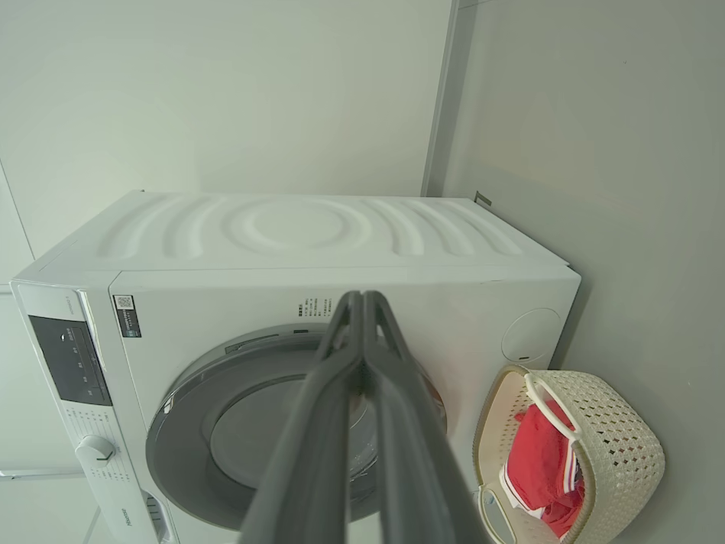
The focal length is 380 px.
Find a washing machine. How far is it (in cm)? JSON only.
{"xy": [178, 300], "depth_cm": 49.5}
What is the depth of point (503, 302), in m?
0.564
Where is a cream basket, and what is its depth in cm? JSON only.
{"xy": [636, 466], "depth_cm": 44.6}
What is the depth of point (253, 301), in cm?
51.3
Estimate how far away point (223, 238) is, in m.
0.643
